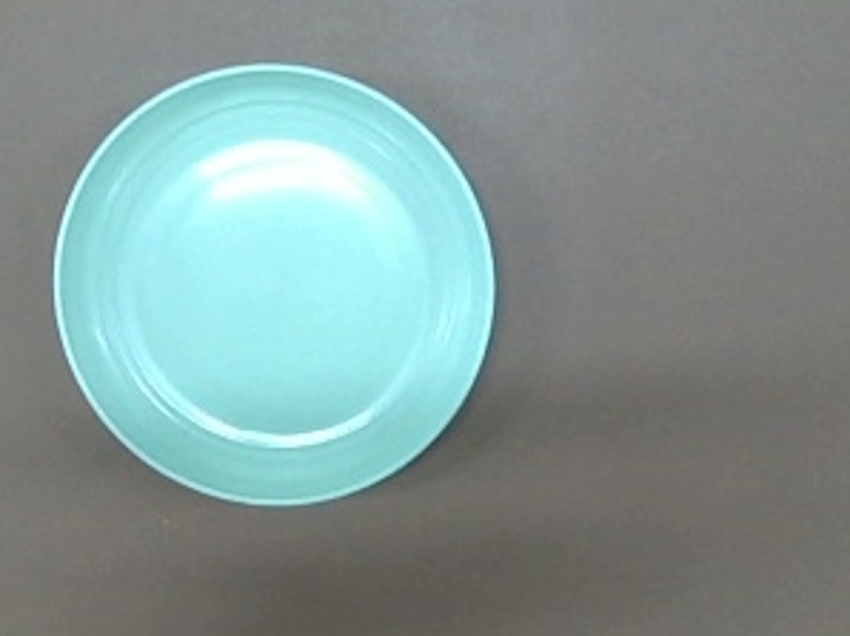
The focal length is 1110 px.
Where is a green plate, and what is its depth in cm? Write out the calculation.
Position in the image: (275, 258)
Opposite edges: (55, 285), (492, 285)
Apparent span = 492 - 55 = 437 px
True span: about 19.7 cm
Depth = focal length * true span / apparent span = 1110 * 19.7 / 437 = 50.0 cm
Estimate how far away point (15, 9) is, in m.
0.51
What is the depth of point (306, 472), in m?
0.52
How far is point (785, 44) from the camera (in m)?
0.49
